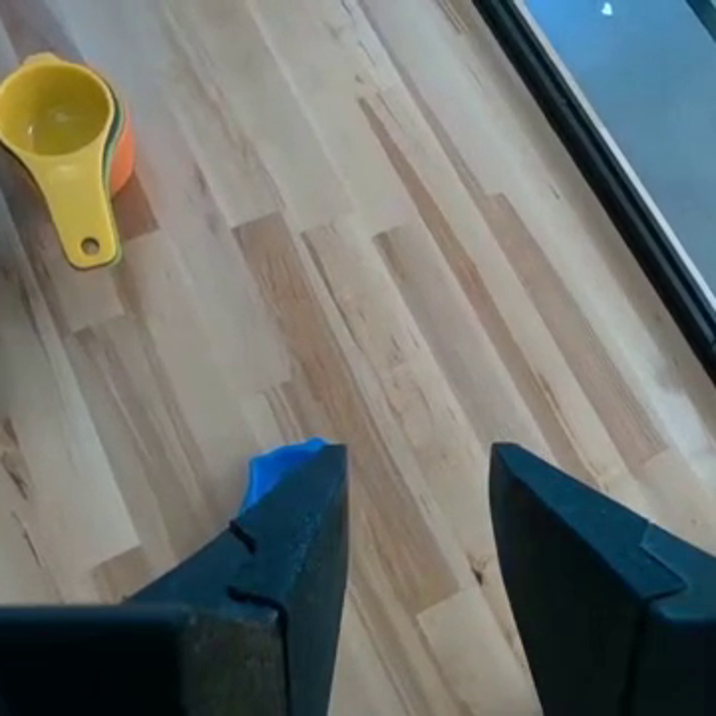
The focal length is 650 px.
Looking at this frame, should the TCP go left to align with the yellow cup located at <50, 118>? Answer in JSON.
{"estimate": true}
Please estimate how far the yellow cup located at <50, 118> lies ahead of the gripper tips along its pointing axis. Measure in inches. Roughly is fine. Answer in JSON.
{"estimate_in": 14}
